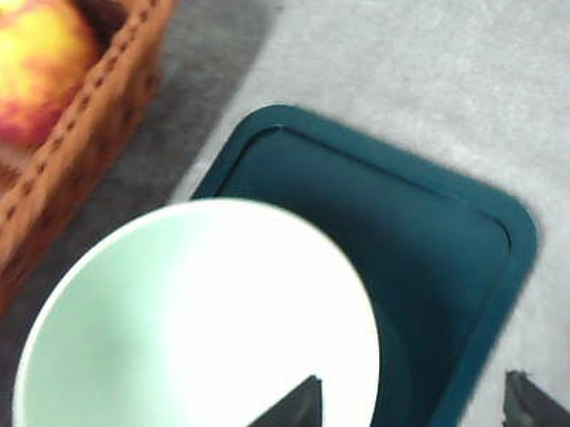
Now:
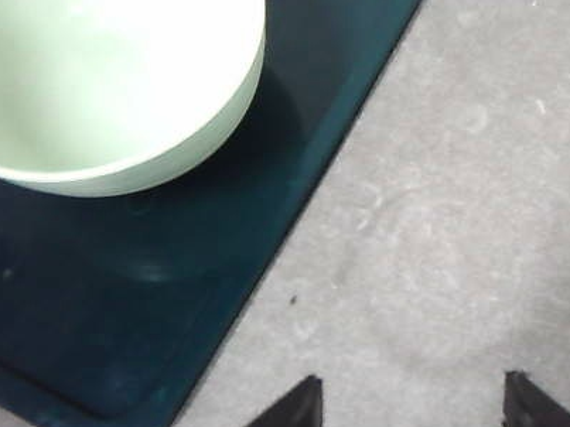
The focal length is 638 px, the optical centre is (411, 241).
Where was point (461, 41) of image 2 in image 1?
out of view
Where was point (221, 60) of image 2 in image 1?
[328, 353]
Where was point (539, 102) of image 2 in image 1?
out of view
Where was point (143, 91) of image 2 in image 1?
[251, 380]
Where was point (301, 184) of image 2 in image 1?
out of view
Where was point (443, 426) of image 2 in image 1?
out of view
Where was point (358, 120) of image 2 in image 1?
[470, 408]
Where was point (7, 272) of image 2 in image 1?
out of view
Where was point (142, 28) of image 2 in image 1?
[249, 310]
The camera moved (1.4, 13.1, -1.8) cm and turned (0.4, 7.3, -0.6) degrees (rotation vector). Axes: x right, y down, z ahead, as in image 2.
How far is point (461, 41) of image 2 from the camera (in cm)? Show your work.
In image 1: out of view, so can't triangulate
Estimated depth: about 31.1 cm
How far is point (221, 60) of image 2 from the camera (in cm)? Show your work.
In image 1: (328, 353)
Lens distortion: small
Without the rotation = (328, 353) rotated by (-0.4, -7.3, 0.6) degrees = (242, 359)
Disparity in y = 359 - 60 = 299 px
Pixels from centre = 359 - 241 = 118 px
Depth = (focal length * move down - pixels from centre * move ahead) / disparity = (638 * 13.1 - 118 * (-1.8)) / 299 = (8357.8 - (-212.4)) / 299 = 8570.2 / 299 = 28.7 cm
